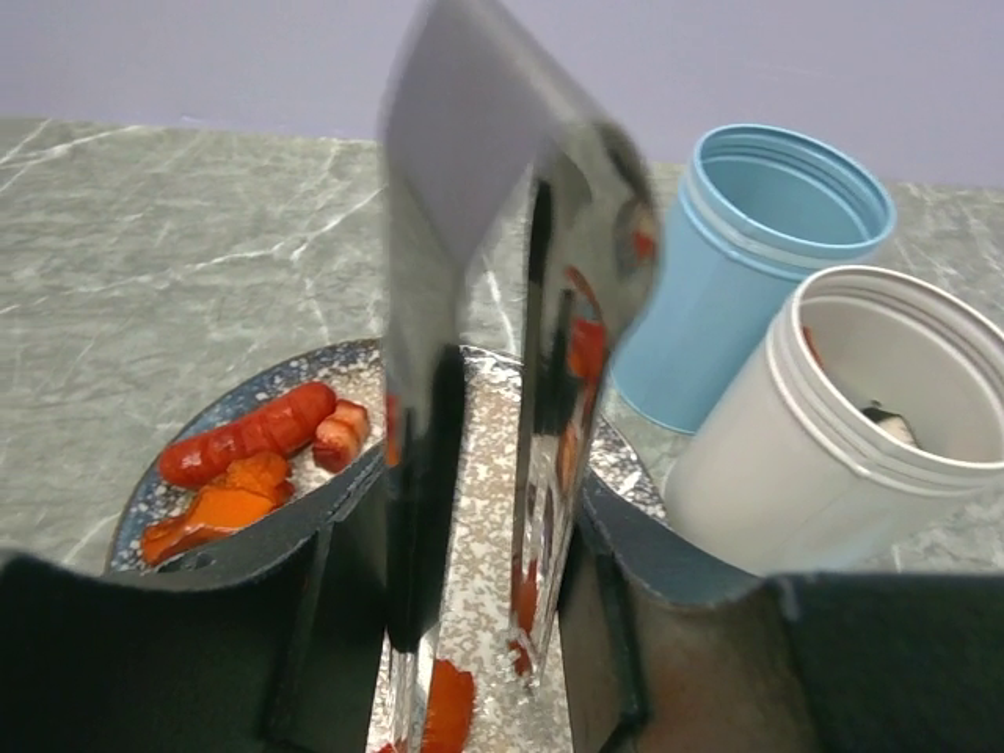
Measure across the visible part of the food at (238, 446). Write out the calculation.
Actual size ≈ 8.9 cm
Edge pixels: (166, 480), (336, 402)
Size in pixels = √((336 - 166)² + (480 - 402)²) = 187 px
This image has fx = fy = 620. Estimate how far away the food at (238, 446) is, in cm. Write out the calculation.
Distance = focal length × actual size / size in pixels = 620 × 8.9 / 187 = 29.5 cm
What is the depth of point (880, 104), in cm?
58.0
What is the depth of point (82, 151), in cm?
47.5
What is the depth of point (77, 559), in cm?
29.1
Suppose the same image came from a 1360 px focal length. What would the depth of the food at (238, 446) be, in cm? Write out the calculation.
Distance = focal length × actual size / size in pixels = 1360 × 8.9 / 187 = 64.7 cm
